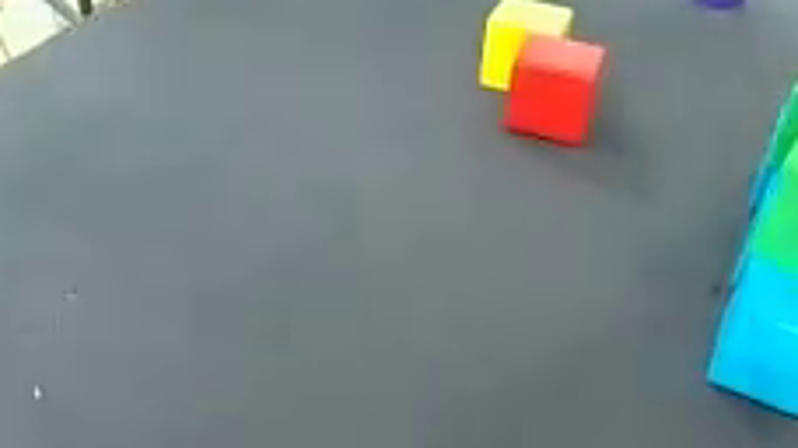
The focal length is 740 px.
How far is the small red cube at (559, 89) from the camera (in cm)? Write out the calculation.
Physical span ≈ 3.0 cm
Endpoints: (514, 81), (596, 97)
Span in pixels = √((596 - 514)² + (97 - 81)²) = 84 px
Depth = focal length × physical span / span in pixels = 740 × 3.0 / 84 = 26.4 cm
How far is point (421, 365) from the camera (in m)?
0.19
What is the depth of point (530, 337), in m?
0.20
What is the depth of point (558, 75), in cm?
25.2
